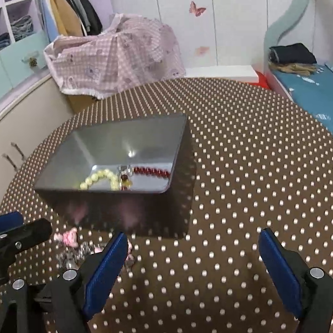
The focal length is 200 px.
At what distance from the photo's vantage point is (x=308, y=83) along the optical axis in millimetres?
935

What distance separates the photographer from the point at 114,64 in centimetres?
81.9

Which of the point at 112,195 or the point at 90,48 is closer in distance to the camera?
the point at 112,195

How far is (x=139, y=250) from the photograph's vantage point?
170mm

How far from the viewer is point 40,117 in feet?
2.831

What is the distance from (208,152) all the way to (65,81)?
40.25 inches

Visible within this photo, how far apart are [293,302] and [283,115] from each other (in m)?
0.288

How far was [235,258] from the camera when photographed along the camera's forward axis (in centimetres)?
14.3

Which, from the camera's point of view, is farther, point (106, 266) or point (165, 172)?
point (165, 172)

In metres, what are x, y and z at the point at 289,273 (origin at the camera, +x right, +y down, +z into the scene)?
(0.050, 0.044, 0.062)

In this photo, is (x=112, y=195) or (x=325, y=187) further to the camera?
(x=325, y=187)

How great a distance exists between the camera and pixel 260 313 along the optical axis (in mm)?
105

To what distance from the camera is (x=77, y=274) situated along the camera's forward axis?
0.070 m

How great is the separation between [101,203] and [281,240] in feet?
0.501

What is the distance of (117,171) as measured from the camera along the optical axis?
0.806ft

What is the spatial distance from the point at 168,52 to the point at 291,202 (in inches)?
51.23

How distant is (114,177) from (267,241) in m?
0.188

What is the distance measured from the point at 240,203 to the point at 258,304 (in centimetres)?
9.7

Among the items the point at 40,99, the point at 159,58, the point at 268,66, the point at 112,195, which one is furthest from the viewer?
the point at 268,66

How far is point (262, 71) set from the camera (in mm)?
1374

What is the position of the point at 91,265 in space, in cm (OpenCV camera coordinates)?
(-3.6, 4.4, 7.9)

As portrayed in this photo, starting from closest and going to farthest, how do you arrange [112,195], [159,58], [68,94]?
[112,195]
[68,94]
[159,58]

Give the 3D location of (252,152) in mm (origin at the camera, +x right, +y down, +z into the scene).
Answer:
(103, -19, 225)
